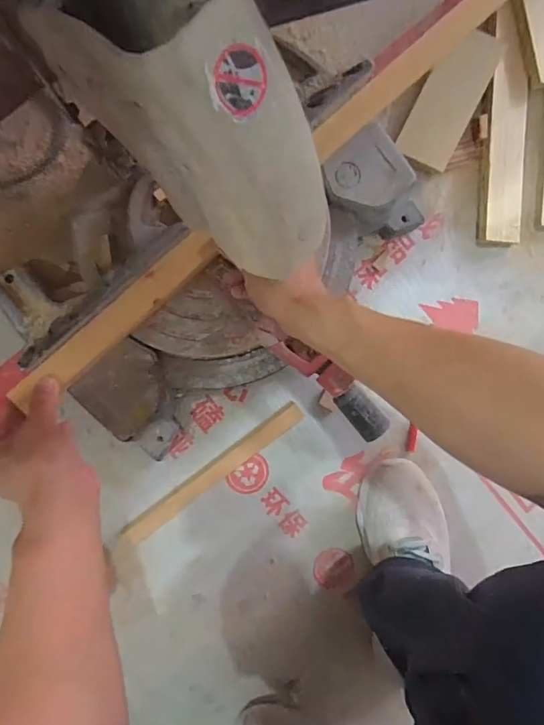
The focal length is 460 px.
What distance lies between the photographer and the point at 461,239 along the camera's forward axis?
0.584 metres

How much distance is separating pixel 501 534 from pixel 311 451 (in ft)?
0.876

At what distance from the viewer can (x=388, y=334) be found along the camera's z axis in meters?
0.345

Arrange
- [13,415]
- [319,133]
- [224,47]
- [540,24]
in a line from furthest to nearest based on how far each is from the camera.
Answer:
[540,24] → [319,133] → [13,415] → [224,47]

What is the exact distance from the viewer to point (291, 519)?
0.585 m

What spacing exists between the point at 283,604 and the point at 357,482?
0.183 meters

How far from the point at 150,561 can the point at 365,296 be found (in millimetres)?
421

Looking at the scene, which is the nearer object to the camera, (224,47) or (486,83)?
(224,47)

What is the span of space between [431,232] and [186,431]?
391mm

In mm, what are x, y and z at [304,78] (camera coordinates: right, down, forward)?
(36, -318, 519)

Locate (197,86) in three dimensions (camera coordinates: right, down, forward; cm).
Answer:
(-2.3, -8.7, 14.6)

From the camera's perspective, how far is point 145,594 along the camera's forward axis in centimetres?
57.0

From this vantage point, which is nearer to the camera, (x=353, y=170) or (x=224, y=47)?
(x=224, y=47)

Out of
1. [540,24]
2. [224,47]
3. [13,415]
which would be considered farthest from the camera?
[540,24]

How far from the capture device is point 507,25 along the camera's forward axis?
0.544m

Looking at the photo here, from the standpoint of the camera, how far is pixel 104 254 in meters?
0.472

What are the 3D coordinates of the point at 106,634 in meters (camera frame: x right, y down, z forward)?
(-0.111, 0.183, 0.312)

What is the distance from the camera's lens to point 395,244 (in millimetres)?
579

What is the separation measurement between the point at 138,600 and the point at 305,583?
209mm

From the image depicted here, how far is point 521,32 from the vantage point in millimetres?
539

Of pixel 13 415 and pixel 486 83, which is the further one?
pixel 486 83

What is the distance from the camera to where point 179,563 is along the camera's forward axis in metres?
0.576

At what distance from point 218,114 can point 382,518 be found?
503 millimetres
